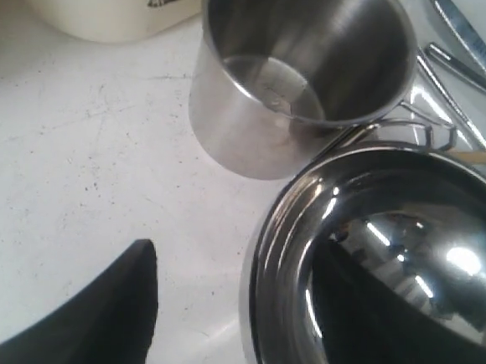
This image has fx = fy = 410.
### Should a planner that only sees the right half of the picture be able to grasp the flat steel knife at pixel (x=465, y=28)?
yes

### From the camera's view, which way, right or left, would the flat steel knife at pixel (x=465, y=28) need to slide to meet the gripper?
left

